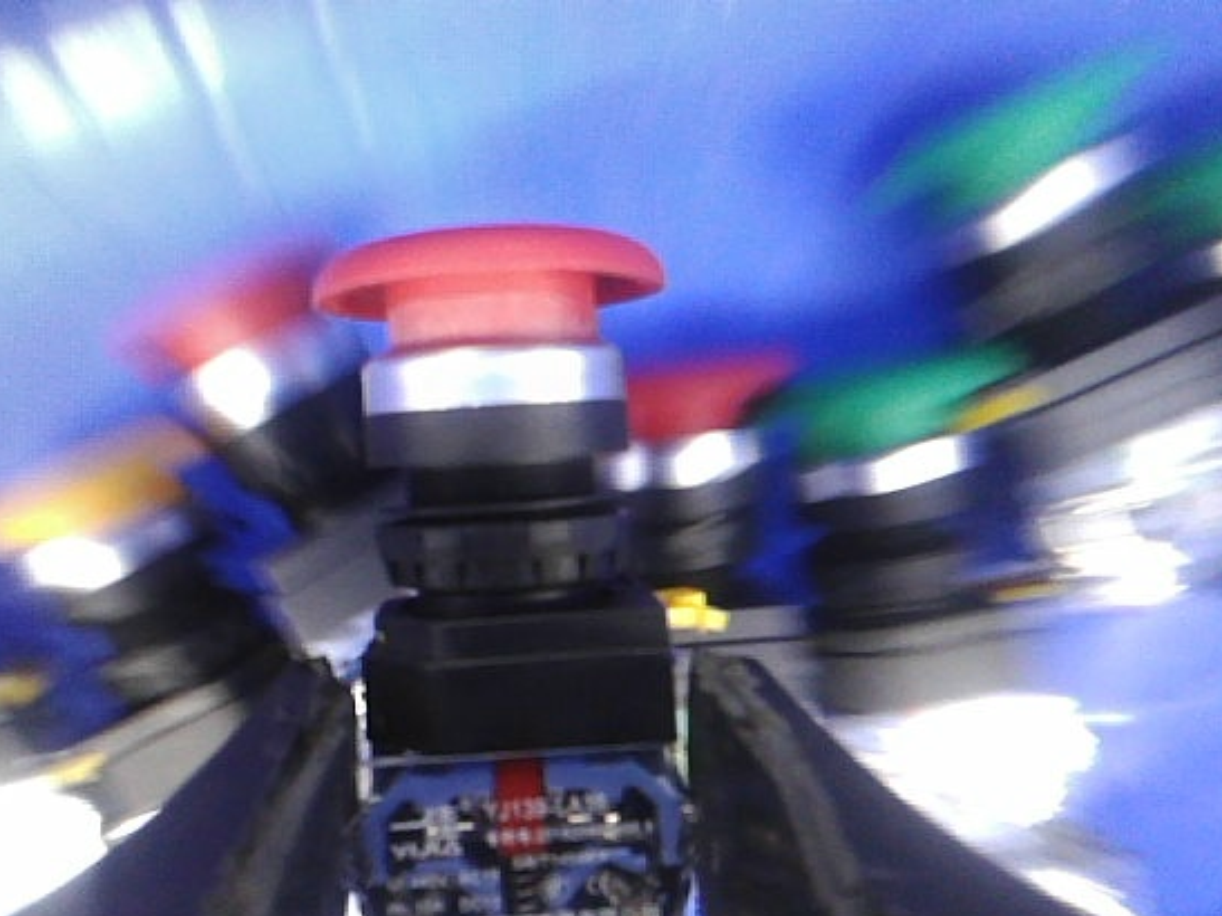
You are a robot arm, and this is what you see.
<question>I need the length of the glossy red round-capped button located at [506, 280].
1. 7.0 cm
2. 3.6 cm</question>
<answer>2. 3.6 cm</answer>
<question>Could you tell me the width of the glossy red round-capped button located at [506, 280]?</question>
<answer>1.1 cm</answer>
